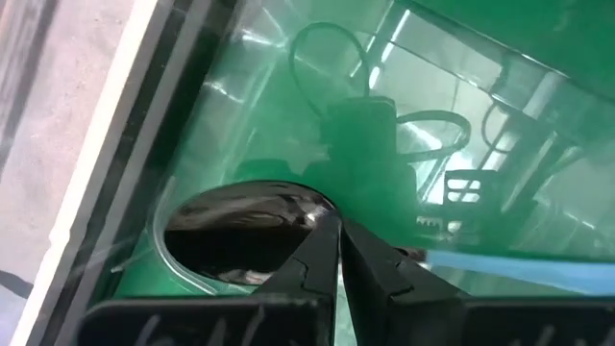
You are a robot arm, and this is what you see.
Q1. Say the depth of the spot at pixel (317, 106). (Unit: centimeters)
A1. 11.6 cm

Q2. what is distance of the dark bowl near (240, 226) to the camera
(Unit: centimeters)
A2. 11.6 cm

Q3. Taking the spot at pixel (374, 258) as the reference, how far behind it is the spot at pixel (407, 172) in depth? (Unit: centimeters)
A3. 4.2 cm

Q4. If you stretched a string from the dark bowl near (240, 226) straight to the spot at pixel (407, 172), how long would it be? (Unit: centimeters)
A4. 6.5 cm

